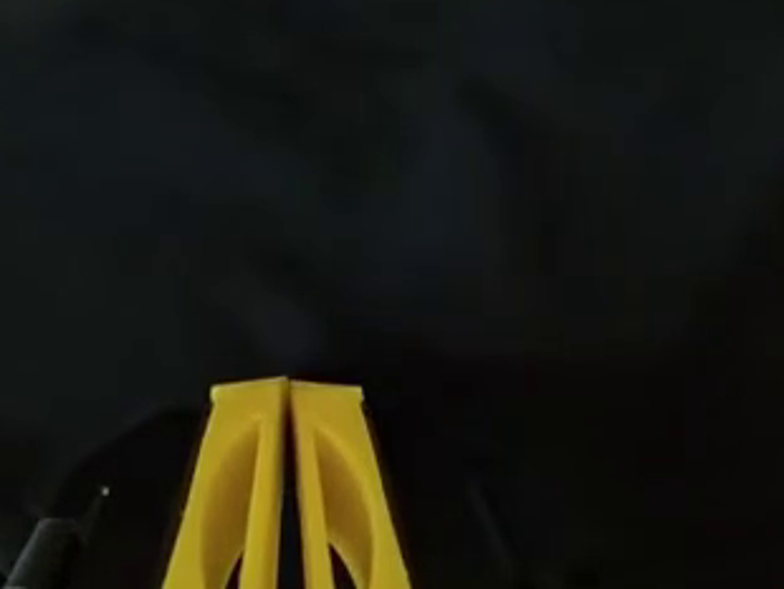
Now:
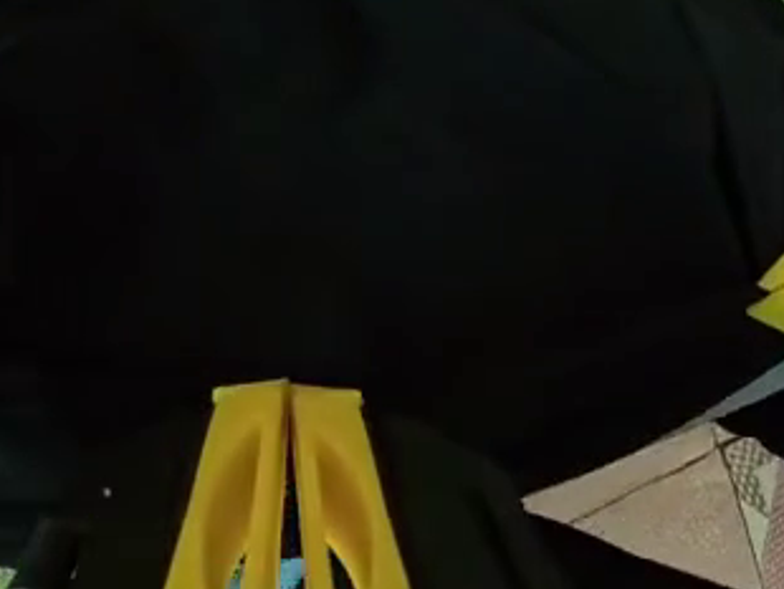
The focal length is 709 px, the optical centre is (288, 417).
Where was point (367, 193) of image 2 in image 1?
[307, 232]
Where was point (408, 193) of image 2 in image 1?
[379, 237]
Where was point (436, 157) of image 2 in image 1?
[445, 182]
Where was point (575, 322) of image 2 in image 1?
[620, 482]
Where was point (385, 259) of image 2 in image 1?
[307, 343]
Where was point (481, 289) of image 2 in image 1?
[466, 410]
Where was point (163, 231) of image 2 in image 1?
out of view
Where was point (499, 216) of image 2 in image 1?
[533, 290]
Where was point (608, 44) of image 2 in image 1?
out of view
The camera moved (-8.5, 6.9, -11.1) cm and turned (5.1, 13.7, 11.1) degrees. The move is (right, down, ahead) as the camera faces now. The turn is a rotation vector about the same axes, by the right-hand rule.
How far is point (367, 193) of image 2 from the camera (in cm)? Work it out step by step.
In image 1: (307, 232)
Lens distortion: small
Corrected for the turn = (307, 232) rotated by (-5.1, -13.7, -11.1) degrees = (107, 310)
Parallax in x = 107 - 367 = -260 px
Pixels from centre = 107 - 288 = -181 px
Depth = (focal length × move right - pixels from centre × move ahead) / parallax = (709 × (-8.5) - (-181) × (-11.1)) / (-260) = (-6026.5 - 2009.1) / (-260) = -8035.6 / (-260) = 30.9 cm
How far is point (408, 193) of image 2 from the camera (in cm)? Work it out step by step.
In image 1: (379, 237)
Lens distortion: small
Corrected for the turn = (379, 237) rotated by (-5.1, -13.7, -11.1) degrees = (180, 305)
Parallax in x = 180 - 408 = -228 px
Pixels from centre = 180 - 288 = -108 px
Depth = (focal length × move right - pixels from centre × move ahead) / parallax = (709 × (-8.5) - (-108) × (-11.1)) / (-228) = (-6026.5 - 1198.8) / (-228) = -7225.3 / (-228) = 31.7 cm
